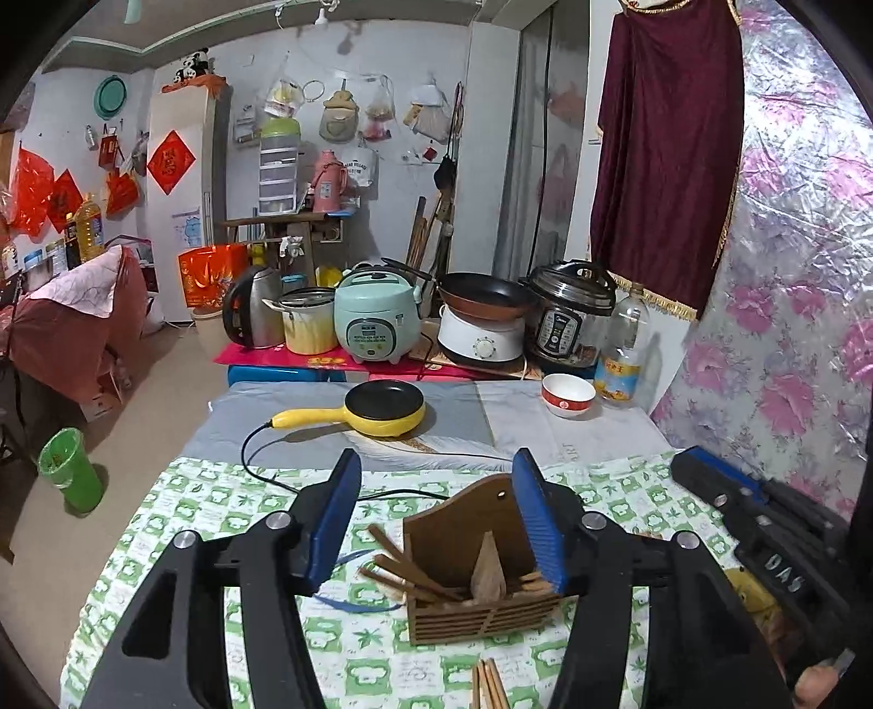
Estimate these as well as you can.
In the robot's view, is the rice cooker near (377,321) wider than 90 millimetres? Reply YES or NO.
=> YES
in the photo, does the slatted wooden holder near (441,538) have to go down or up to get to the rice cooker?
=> Up
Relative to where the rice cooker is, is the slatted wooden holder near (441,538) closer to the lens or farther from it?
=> Closer
